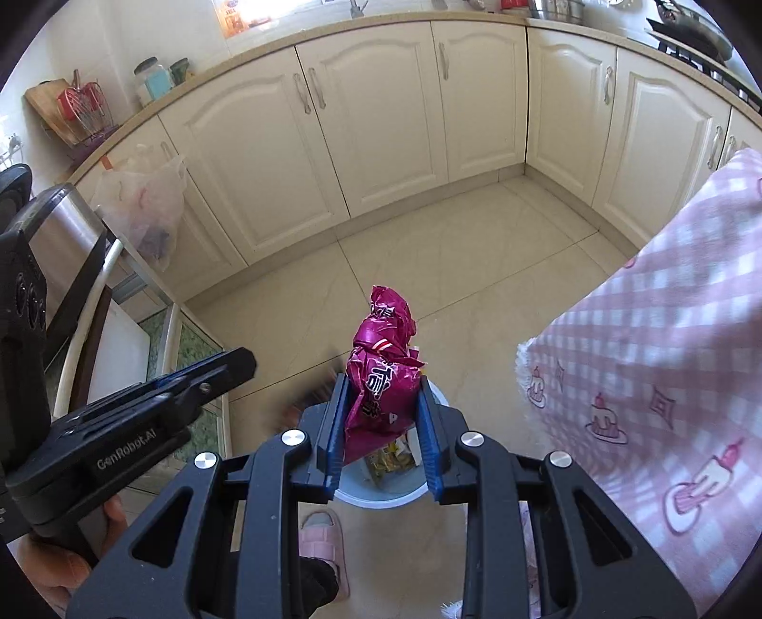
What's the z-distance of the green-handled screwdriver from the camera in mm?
I don't see the green-handled screwdriver anywhere in the frame.
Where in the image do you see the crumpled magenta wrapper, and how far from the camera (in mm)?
x=381, y=372, 109 mm
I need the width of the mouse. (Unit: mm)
This photo doesn't show any mouse.
